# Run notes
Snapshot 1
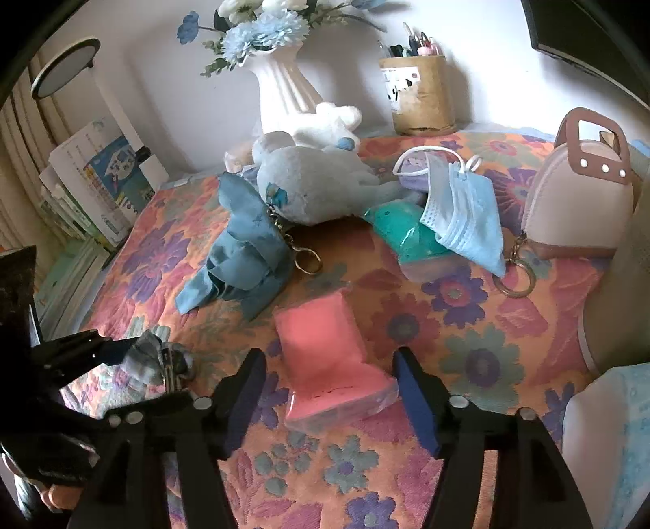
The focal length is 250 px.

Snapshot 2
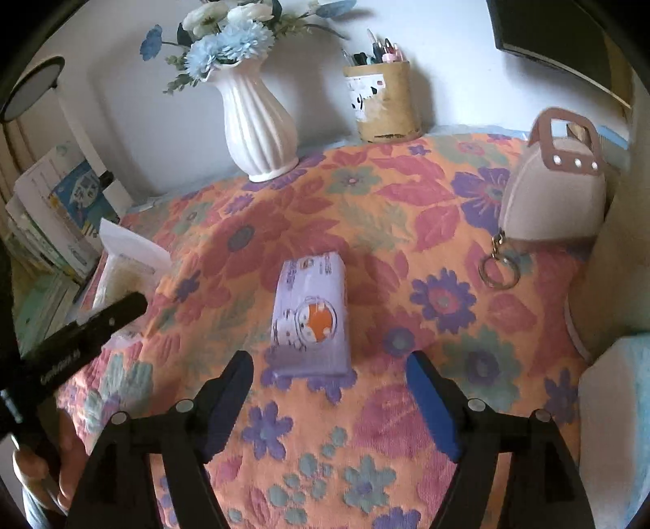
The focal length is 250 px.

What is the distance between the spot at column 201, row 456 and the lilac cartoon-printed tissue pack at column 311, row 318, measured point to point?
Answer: 86 mm.
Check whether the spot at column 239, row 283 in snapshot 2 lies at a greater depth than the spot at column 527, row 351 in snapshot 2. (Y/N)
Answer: Y.
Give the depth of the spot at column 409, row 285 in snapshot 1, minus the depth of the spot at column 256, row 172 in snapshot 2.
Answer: -143 mm.
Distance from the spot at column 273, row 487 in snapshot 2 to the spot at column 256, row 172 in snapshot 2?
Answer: 322 mm.
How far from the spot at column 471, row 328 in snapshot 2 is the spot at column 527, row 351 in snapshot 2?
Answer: 38 mm.
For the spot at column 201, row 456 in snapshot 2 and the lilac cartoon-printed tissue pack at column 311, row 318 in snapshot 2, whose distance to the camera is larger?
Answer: The lilac cartoon-printed tissue pack at column 311, row 318 in snapshot 2.
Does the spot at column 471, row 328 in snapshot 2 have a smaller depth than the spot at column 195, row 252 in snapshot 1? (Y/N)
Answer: Y.
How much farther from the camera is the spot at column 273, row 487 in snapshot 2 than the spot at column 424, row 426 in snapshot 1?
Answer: 23 mm.
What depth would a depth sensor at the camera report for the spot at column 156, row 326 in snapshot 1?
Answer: 192 mm.
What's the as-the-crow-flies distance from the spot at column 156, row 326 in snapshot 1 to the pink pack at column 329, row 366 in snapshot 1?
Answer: 183 mm.
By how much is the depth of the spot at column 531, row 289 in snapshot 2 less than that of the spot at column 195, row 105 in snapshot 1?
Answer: 216 mm.
